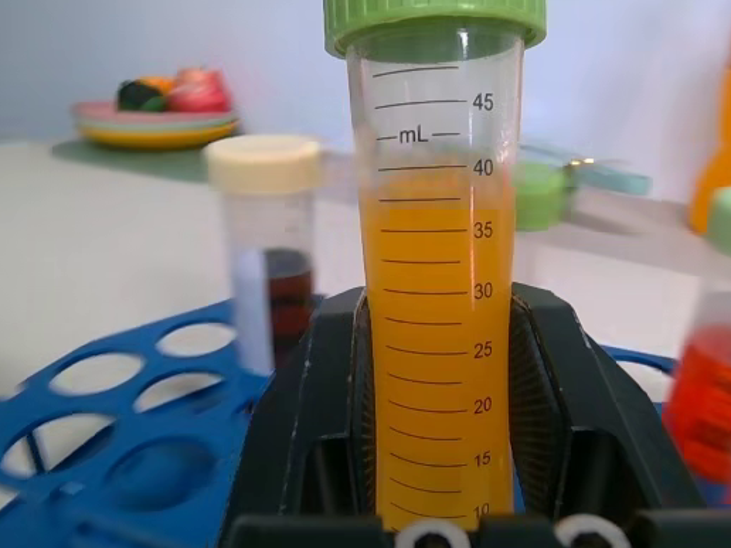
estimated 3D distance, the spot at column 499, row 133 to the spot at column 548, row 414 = 1.6 inches.
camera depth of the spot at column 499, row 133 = 3.3 inches.
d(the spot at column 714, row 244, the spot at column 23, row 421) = 7.8 inches.
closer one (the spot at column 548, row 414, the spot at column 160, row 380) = The spot at column 548, row 414.
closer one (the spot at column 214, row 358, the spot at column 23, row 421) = The spot at column 23, row 421.
